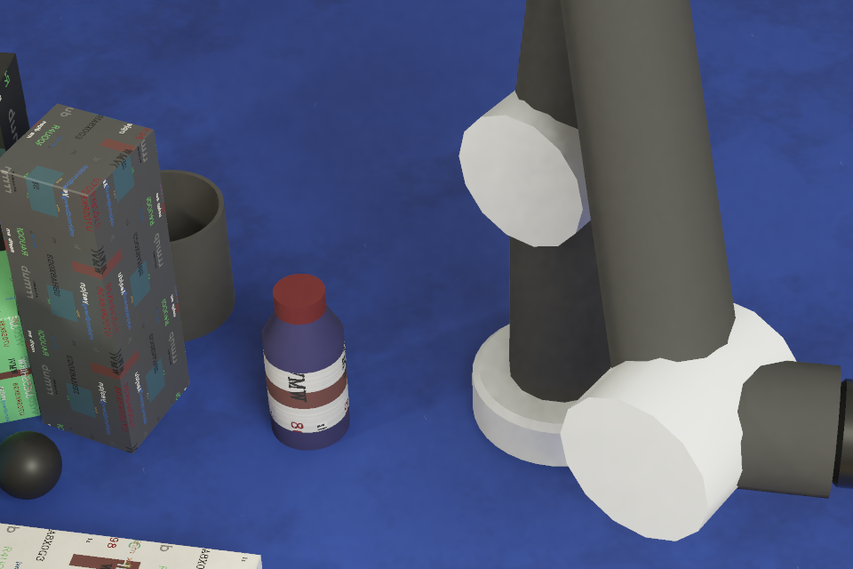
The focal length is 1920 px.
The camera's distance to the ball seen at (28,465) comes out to 110 cm.
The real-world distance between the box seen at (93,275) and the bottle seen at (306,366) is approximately 13 cm.
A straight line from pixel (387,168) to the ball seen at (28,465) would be 38 cm long.
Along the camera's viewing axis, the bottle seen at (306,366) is 110 cm out.
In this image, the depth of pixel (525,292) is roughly 108 cm.
